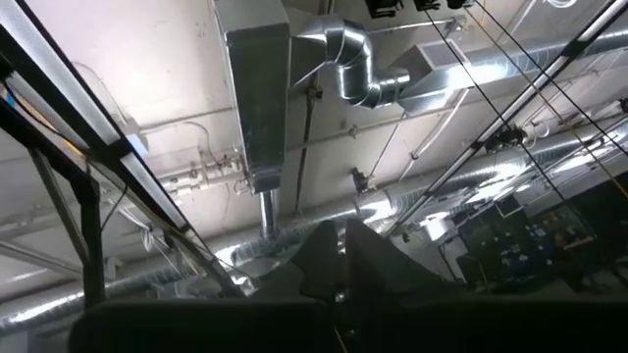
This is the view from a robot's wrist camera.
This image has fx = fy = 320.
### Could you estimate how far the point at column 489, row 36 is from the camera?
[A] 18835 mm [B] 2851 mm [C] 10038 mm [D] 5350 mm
[B]

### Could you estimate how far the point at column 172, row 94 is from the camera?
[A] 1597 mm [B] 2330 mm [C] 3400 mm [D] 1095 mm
[B]

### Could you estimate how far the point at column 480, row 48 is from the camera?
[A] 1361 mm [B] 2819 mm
[B]

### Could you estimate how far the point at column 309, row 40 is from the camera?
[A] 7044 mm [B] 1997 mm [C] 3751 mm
[B]

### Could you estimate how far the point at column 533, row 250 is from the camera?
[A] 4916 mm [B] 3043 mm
[A]

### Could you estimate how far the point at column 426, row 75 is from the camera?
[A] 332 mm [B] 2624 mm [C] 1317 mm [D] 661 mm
[B]

